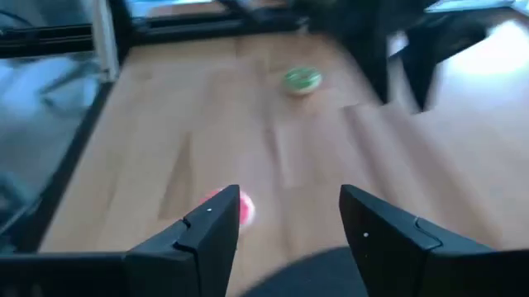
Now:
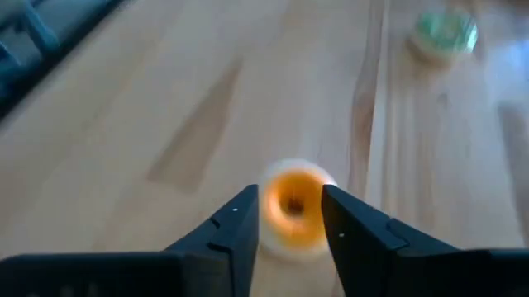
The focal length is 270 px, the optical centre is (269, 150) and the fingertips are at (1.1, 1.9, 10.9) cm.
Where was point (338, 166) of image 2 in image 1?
[266, 179]
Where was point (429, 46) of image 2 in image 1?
[294, 90]
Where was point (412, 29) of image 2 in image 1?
[281, 84]
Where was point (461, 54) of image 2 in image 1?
[312, 88]
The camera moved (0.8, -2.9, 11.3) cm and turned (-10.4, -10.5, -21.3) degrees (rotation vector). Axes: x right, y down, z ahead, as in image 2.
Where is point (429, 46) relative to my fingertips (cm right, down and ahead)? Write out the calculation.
Match in image 1: (294, 90)
Lens distortion: small
With the camera's turn undone = (294, 90) rotated by (10.4, 10.5, 21.3) degrees = (379, 58)
Parallax in x = 379 - 429 = -50 px
Pixels from centre = 379 - 269 = 110 px
Depth = (focal length · move right - pixels from centre · move ahead) / parallax = (270 · 0.8 - 110 · 11.3) / (-50) = (216 - 1243) / (-50) = -1027 / (-50) = 20.5 cm
Right of the camera ≈ 12.4 cm
Down from the camera ≈ -7.9 cm
From the fingertips = (right, down, depth) - fingertips = (12.4, -7.9, 20.5) - (1.1, 1.9, 10.9) = (11.3, -9.8, 9.6) cm
If I closed now, would that point be between the fingertips? no
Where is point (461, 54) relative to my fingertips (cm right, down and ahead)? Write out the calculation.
Match in image 1: (312, 88)
Lens distortion: small
With the camera's turn undone = (312, 88) rotated by (10.4, 10.5, 21.3) degrees = (400, 62)
Parallax in x = 400 - 461 = -61 px
Pixels from centre = 400 - 269 = 131 px
Depth = (focal length · move right - pixels from centre · move ahead) / parallax = (270 · 0.8 - 131 · 11.3) / (-61) = (216 - 1480.3) / (-61) = -1264.3 / (-61) = 20.7 cm
Right of the camera ≈ 15.0 cm
Down from the camera ≈ -7.4 cm
From the fingertips = (right, down, depth) - fingertips = (15.0, -7.4, 20.7) - (1.1, 1.9, 10.9) = (13.9, -9.3, 9.8) cm
If I closed now, would that point be between the fingertips? no
